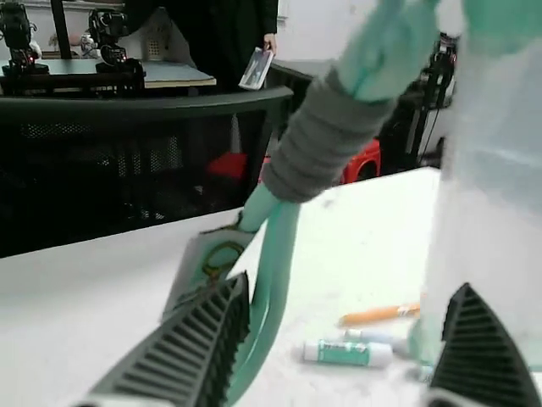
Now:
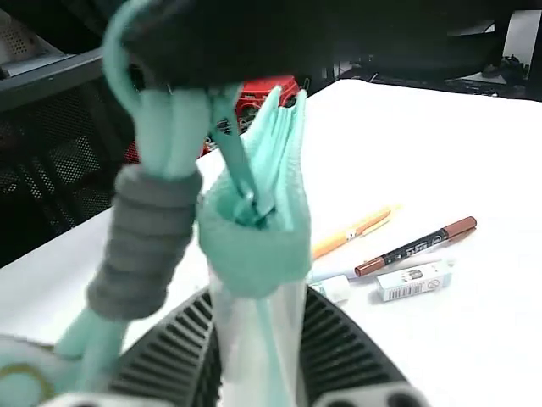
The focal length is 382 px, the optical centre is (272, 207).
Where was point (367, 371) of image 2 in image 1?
on the gripper
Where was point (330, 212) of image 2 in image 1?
[389, 286]
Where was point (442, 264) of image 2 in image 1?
hidden
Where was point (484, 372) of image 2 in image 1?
out of view
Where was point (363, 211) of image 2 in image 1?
[419, 296]
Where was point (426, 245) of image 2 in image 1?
hidden
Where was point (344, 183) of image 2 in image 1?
[407, 265]
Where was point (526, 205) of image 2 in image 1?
out of view
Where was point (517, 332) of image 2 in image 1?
out of view
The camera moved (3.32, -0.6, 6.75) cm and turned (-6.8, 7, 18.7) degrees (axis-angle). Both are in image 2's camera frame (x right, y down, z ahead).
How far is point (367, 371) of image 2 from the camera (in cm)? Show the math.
Match in image 1: it moves with the camera, so can't triangulate
Depth by eye ≈ 8.8 cm
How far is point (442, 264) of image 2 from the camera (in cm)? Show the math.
Match in image 1: hidden, so can't triangulate
Depth by eye ≈ 30.8 cm
